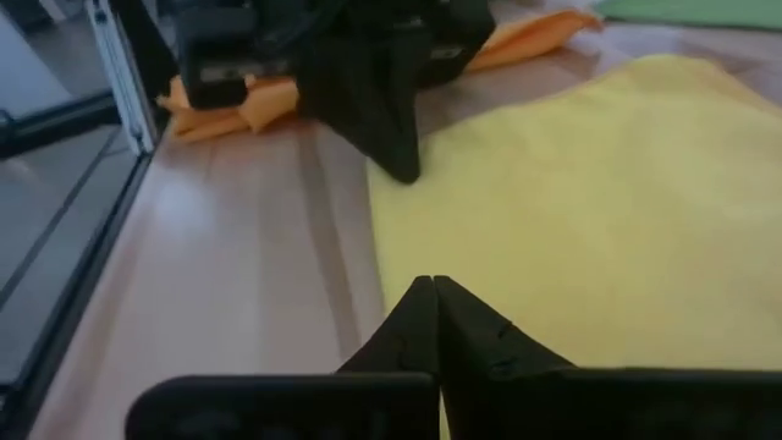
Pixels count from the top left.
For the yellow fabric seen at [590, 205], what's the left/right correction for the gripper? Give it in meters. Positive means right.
+0.074
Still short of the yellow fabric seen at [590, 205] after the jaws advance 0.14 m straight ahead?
Nope.
